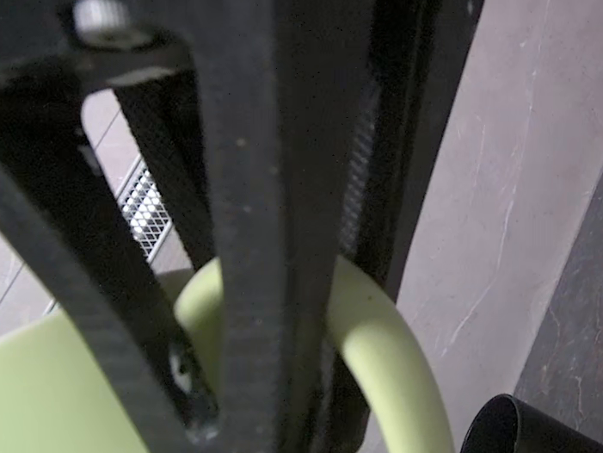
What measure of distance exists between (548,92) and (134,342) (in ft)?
2.223

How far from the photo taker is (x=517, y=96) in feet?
2.141

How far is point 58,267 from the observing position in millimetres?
85

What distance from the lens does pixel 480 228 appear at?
0.637 meters

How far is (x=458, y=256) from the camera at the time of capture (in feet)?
2.078

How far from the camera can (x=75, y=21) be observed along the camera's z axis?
0.224ft

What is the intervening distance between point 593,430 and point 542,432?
0.330 feet

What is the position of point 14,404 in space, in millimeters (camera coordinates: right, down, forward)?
(-36, 22, 88)

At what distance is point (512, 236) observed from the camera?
2.093 feet

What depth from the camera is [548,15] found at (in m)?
0.663

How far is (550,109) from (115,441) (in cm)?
67.3

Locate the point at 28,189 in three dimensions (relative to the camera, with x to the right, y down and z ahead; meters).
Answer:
(-0.032, -0.004, 0.083)

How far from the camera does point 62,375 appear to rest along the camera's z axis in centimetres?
9.0

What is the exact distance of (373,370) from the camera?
0.243 feet

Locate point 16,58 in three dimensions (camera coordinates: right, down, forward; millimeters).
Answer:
(-30, -17, 73)
